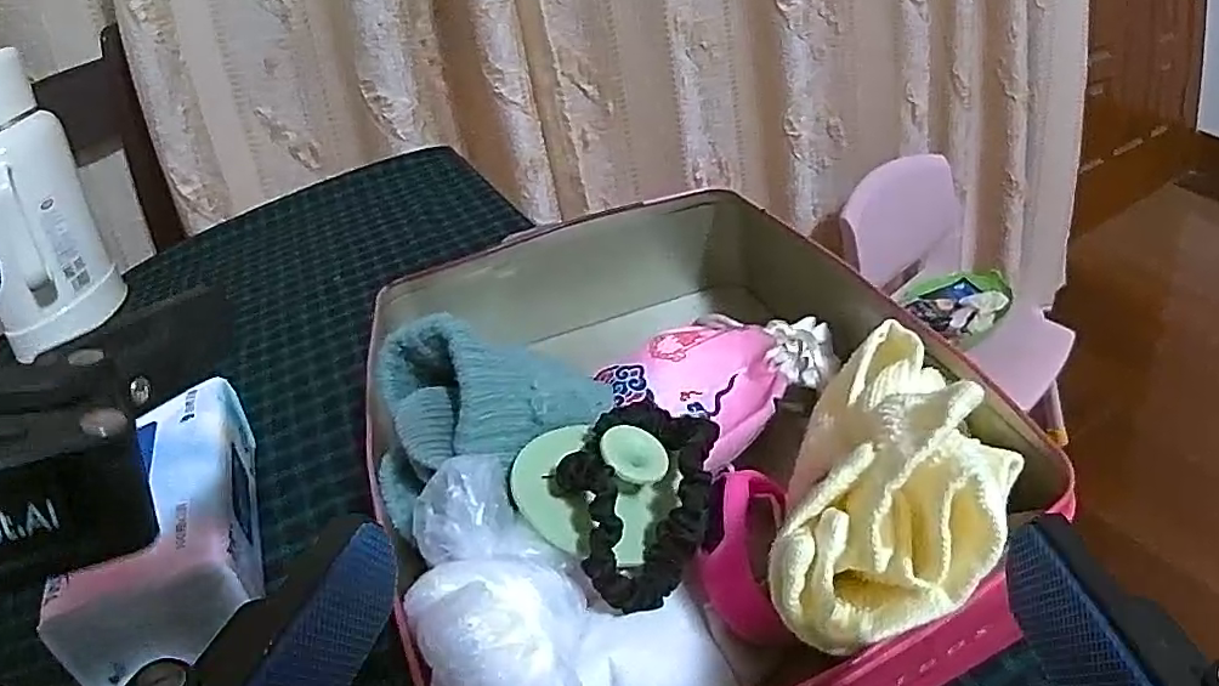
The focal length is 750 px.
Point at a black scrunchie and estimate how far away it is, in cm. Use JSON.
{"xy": [589, 475], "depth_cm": 19.5}
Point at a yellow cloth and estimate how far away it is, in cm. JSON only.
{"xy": [893, 529], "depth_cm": 14.7}
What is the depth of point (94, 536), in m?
0.072
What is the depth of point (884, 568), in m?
0.148
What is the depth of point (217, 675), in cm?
6.2
